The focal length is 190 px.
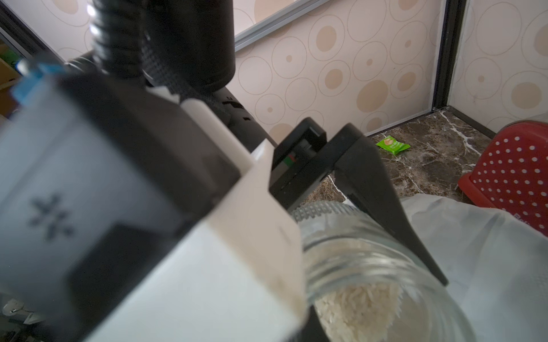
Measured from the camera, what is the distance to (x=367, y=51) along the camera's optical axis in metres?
0.572

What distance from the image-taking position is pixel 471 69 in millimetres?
537

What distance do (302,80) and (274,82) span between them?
0.086m

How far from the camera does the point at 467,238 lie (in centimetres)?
17.8

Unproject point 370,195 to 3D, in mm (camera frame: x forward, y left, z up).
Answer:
(94, -48, -12)

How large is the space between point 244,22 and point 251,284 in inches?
23.99

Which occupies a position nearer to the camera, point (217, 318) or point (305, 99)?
point (217, 318)

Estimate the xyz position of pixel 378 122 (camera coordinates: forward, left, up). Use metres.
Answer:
(0.726, -0.401, 0.168)

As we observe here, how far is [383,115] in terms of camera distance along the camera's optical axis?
27.94 inches

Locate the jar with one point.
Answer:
(365, 266)

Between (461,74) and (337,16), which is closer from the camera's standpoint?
(337,16)

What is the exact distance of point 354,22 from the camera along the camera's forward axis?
524 millimetres

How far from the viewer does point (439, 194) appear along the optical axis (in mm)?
466

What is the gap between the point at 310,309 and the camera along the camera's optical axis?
0.067 metres

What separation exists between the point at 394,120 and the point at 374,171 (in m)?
0.777

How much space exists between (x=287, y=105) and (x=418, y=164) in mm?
425

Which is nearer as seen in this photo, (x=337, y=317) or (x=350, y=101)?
(x=337, y=317)

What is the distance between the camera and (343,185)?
10.4 centimetres
